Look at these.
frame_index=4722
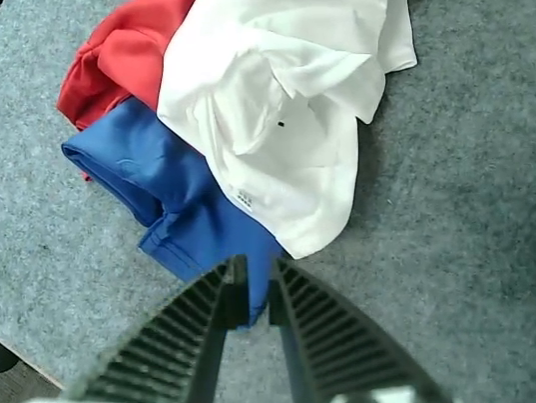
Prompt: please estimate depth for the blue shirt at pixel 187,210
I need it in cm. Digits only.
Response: 31

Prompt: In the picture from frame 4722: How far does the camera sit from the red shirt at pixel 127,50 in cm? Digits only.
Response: 28

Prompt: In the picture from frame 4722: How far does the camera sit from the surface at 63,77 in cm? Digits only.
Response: 38

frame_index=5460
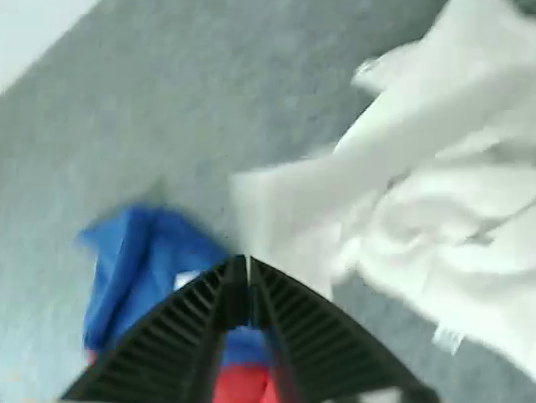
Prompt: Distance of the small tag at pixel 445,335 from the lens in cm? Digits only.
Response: 28

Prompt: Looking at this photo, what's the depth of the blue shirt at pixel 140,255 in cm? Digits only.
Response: 33

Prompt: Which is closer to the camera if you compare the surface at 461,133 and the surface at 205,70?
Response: surface at 461,133

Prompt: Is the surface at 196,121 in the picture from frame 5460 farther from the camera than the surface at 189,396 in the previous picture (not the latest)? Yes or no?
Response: yes

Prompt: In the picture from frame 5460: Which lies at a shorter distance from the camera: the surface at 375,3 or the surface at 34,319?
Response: surface at 375,3

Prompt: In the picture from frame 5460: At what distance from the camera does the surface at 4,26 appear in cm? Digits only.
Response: 39

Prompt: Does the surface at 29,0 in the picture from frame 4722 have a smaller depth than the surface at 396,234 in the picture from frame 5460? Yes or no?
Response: no

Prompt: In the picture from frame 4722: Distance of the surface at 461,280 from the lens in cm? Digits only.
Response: 27

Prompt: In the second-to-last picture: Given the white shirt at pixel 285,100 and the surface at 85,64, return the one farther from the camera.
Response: surface at 85,64

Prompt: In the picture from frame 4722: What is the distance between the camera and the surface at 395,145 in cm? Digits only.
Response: 30

